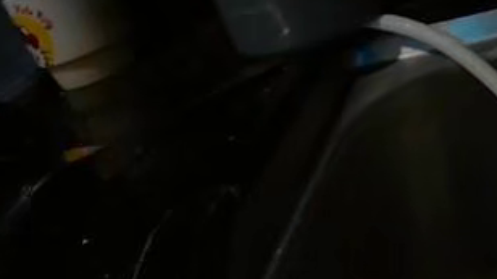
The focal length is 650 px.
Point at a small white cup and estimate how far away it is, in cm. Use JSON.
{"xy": [70, 21], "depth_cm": 48.0}
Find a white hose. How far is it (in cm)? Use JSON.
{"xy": [392, 23], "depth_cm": 41.6}
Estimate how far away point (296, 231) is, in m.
0.29
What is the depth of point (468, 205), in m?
0.41
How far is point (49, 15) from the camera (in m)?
0.48
